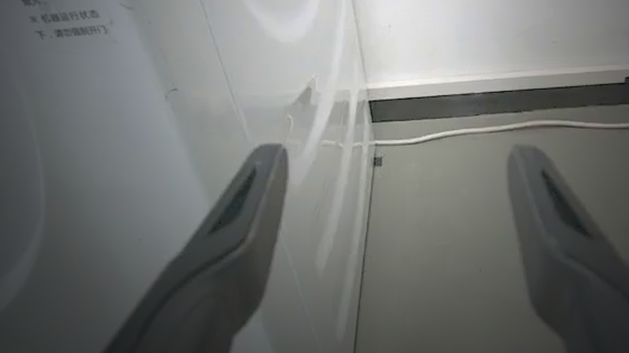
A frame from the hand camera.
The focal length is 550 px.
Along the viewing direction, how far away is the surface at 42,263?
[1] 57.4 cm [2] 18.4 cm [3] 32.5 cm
3
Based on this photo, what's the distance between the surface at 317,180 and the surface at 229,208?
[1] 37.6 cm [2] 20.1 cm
1
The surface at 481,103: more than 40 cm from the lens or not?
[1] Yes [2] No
1
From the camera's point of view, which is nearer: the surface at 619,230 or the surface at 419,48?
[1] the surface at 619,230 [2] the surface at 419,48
1
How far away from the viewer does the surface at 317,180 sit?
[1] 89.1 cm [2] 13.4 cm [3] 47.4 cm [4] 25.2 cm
3
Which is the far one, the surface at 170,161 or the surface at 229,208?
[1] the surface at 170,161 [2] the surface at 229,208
1
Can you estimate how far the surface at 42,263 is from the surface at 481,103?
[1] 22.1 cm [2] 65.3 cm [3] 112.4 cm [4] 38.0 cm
2
